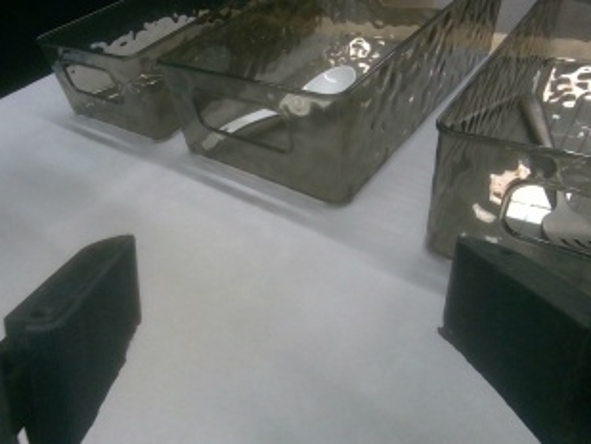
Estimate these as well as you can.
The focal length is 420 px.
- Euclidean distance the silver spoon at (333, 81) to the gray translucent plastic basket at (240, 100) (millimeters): 119
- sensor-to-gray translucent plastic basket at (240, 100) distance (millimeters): 257
